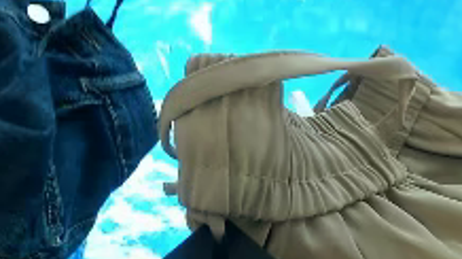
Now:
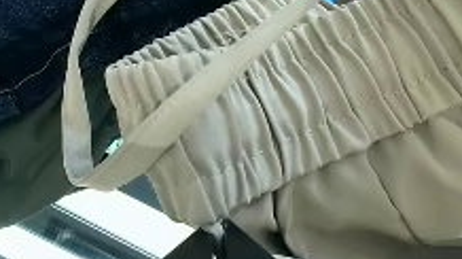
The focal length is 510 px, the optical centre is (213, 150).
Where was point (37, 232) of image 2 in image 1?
out of view
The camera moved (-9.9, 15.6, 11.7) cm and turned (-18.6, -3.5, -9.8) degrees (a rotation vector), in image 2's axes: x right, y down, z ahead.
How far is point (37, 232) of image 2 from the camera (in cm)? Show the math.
Match in image 1: out of view, so can't triangulate
Depth ≈ 32.5 cm
